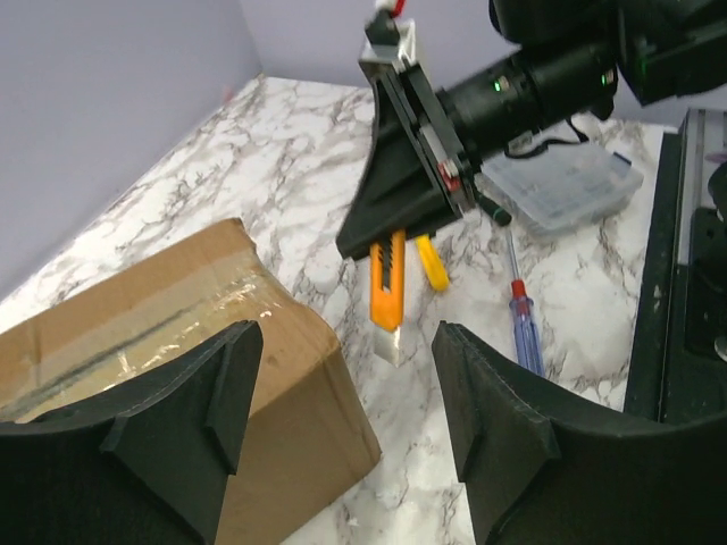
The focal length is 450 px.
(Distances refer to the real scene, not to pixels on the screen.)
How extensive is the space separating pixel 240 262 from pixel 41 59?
51.5 centimetres

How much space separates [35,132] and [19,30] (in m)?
0.115

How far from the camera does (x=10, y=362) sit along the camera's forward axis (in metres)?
0.230

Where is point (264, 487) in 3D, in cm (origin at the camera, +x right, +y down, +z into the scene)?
(-6.4, 13.0, 27.5)

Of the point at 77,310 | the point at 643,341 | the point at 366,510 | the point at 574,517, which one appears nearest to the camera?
the point at 574,517

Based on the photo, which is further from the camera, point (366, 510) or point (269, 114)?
point (269, 114)

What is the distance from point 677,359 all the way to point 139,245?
63.7 cm

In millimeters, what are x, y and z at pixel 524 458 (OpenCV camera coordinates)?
(26, 29, 72)

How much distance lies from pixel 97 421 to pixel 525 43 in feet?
0.929

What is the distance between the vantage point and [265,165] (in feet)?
2.230

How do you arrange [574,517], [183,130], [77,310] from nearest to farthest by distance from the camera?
[574,517]
[77,310]
[183,130]

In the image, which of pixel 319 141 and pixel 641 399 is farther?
pixel 319 141

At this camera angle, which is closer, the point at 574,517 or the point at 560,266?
the point at 574,517

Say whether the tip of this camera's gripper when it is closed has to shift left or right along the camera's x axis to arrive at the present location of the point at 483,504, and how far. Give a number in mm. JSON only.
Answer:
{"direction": "right", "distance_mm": 32}

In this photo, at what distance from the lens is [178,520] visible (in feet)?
0.288

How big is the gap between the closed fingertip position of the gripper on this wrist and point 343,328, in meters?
0.325

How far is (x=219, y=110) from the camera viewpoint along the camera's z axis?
805 mm

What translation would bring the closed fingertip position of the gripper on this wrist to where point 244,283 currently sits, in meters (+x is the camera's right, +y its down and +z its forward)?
(-0.060, -0.016, 0.094)

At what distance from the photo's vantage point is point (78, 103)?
60.1 centimetres

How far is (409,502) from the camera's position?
35.9 cm

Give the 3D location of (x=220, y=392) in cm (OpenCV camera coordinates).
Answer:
(-3.7, 2.9, 11.2)

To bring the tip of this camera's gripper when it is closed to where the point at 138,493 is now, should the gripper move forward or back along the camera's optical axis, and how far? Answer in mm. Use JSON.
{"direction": "back", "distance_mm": 77}

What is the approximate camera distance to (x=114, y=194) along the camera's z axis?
68.2cm

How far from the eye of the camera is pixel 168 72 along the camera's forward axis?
0.713 metres

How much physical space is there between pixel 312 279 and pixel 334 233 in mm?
76

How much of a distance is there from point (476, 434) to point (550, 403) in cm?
2.7

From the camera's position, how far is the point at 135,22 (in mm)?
642
